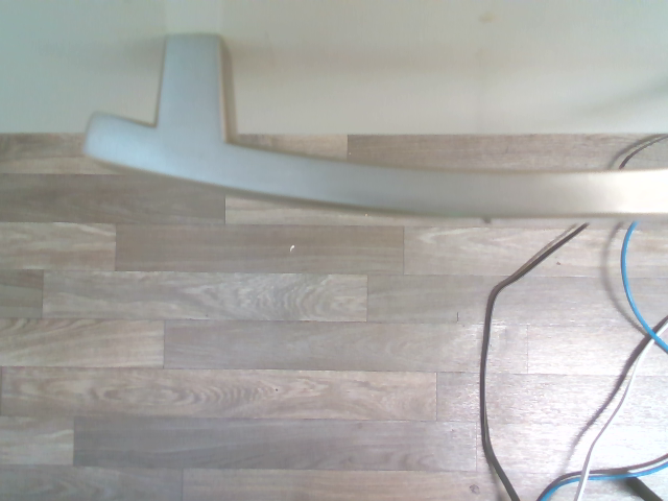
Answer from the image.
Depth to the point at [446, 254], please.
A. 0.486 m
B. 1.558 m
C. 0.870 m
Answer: C
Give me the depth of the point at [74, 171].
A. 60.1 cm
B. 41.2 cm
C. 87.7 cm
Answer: C
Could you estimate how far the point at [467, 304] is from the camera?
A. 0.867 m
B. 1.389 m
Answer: A
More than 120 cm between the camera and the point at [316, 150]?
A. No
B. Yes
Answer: A
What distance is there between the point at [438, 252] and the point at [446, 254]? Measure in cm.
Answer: 1.0 cm
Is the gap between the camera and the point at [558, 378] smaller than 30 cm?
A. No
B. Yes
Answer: A
